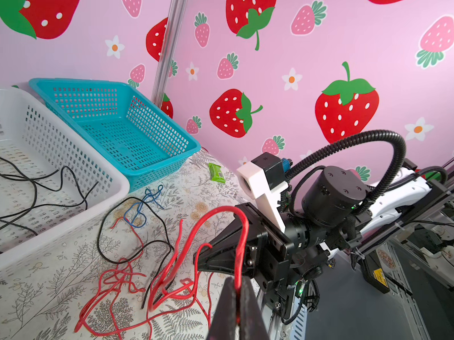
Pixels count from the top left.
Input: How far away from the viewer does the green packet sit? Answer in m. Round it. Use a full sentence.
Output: The green packet lies at roughly 0.67 m from the camera.
